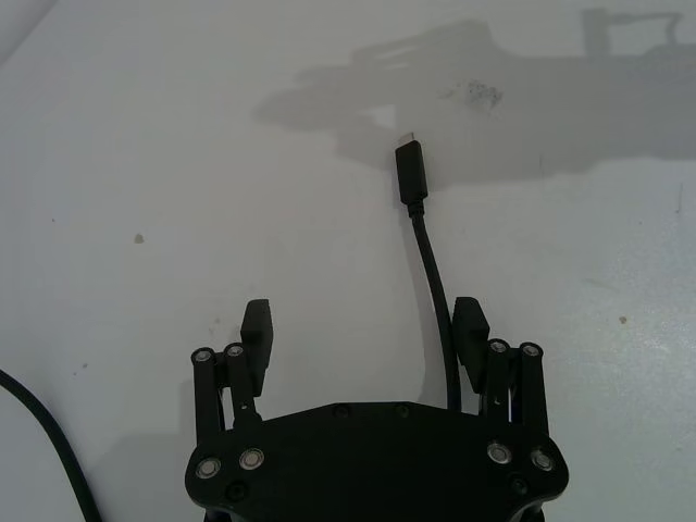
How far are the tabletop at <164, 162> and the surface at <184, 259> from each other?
58 mm
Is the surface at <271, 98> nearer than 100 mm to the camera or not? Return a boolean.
False
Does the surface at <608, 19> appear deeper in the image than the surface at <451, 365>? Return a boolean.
True
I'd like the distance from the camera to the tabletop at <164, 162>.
231 mm
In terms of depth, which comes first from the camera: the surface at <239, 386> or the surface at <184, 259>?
The surface at <239, 386>
